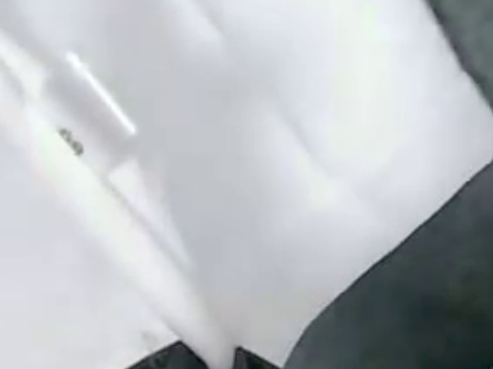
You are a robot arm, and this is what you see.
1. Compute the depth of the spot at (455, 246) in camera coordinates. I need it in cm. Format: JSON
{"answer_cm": 21.3}
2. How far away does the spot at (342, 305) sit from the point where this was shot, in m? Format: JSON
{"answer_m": 0.208}
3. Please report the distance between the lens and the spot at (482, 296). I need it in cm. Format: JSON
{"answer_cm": 21.8}
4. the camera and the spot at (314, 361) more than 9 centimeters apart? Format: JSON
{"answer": true}
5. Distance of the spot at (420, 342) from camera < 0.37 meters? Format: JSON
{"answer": true}
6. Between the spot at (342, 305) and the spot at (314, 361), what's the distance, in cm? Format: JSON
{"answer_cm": 1.7}
